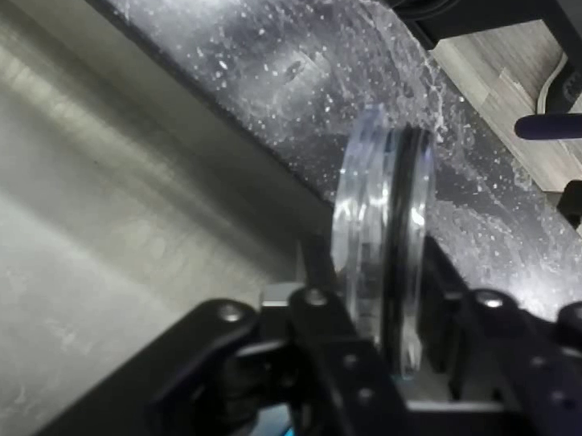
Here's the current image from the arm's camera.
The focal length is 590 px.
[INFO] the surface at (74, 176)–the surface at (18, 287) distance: 6.8 cm.
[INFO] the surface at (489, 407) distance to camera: 9.9 cm.
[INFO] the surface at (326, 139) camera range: 25.0 cm.
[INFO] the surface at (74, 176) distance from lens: 32.0 cm.
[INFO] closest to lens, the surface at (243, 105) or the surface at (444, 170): The surface at (243, 105).
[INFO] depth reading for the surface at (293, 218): 31.6 cm.
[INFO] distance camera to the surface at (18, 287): 32.0 cm.
